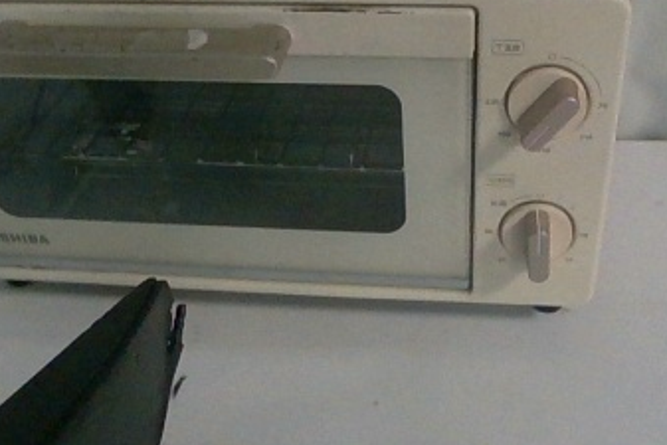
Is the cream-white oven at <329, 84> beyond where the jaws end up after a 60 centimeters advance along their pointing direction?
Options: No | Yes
No
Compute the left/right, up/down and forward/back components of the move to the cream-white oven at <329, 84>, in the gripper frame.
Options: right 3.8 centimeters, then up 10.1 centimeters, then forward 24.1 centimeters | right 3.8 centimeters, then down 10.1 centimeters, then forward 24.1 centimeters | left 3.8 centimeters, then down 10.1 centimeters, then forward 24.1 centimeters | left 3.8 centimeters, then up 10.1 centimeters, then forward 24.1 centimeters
left 3.8 centimeters, then down 10.1 centimeters, then forward 24.1 centimeters
